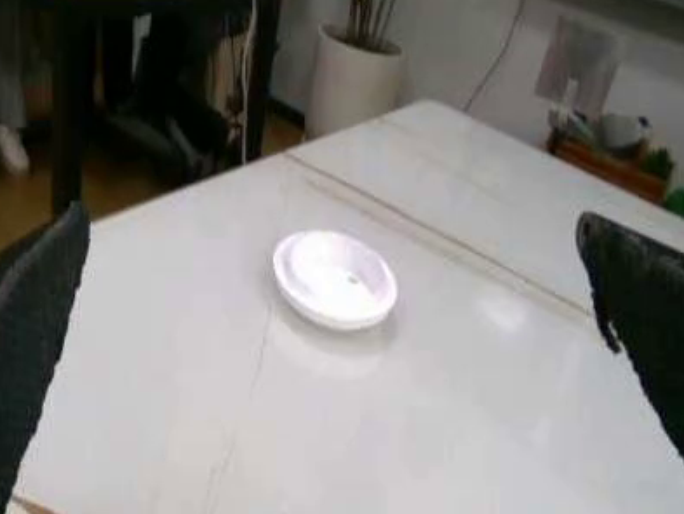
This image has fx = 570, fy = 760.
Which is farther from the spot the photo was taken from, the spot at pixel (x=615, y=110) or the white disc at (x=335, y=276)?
The spot at pixel (x=615, y=110).
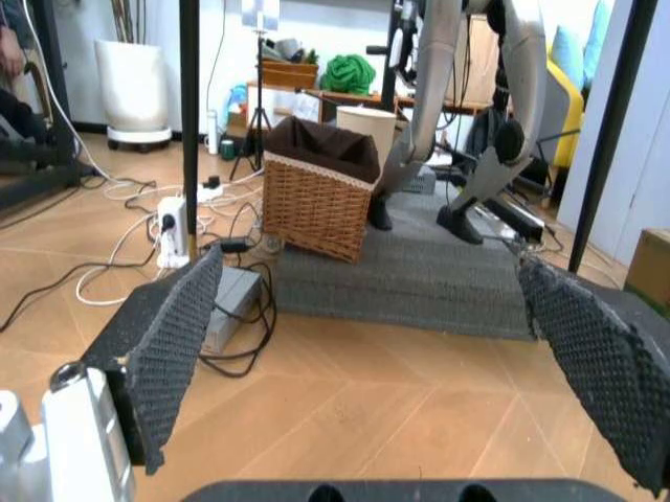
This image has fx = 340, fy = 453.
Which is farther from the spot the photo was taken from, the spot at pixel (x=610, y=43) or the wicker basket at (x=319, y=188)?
The spot at pixel (x=610, y=43).
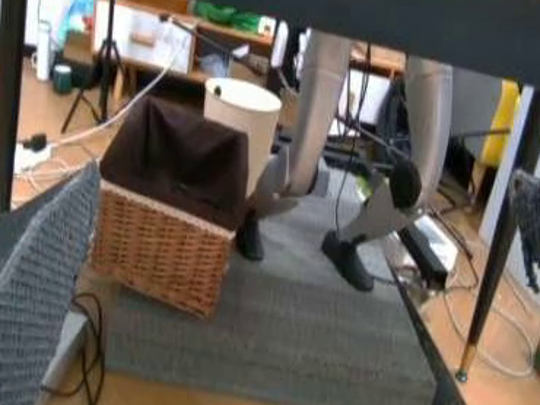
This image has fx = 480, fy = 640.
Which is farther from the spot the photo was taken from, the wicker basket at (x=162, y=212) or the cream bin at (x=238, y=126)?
The cream bin.
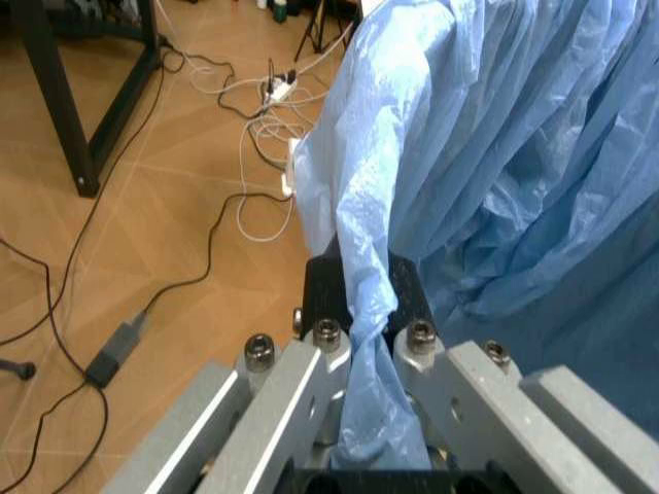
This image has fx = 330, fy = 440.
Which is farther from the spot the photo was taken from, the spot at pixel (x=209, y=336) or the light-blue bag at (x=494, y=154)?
The spot at pixel (x=209, y=336).
